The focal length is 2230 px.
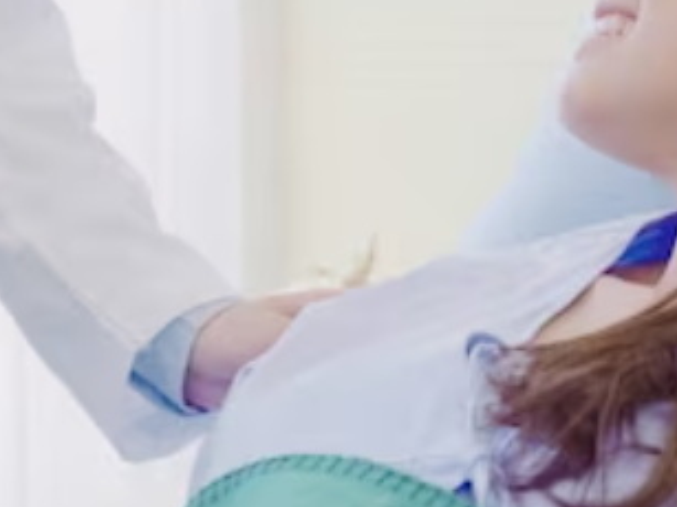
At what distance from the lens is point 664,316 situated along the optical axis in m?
1.25

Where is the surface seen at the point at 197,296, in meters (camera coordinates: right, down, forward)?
(-0.10, 0.03, 1.57)

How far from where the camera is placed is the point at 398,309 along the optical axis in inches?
56.6

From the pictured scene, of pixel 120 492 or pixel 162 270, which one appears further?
pixel 120 492

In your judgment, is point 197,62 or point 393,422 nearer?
point 393,422

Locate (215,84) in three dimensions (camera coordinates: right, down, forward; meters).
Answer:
(-0.15, -0.21, 2.77)

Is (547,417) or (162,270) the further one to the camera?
(162,270)

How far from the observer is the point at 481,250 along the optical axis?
5.20 ft

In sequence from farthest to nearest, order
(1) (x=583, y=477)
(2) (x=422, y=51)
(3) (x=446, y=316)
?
(2) (x=422, y=51) → (3) (x=446, y=316) → (1) (x=583, y=477)

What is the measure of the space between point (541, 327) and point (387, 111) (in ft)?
4.49

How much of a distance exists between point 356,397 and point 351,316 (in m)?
0.12

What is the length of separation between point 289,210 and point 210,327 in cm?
128

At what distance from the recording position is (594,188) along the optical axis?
160 cm

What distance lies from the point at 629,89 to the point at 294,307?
0.34m

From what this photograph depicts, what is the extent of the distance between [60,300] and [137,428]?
4.3 inches

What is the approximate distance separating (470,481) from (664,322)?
143mm

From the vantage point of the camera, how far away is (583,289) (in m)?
1.38

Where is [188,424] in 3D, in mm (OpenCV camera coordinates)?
(-108, 122, 1597)

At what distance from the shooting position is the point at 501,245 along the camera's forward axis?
5.32 feet

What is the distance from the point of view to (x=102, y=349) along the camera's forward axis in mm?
1576

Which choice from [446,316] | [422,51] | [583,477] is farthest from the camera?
[422,51]

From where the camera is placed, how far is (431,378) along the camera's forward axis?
4.24 feet

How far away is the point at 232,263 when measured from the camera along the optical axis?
2.82 metres
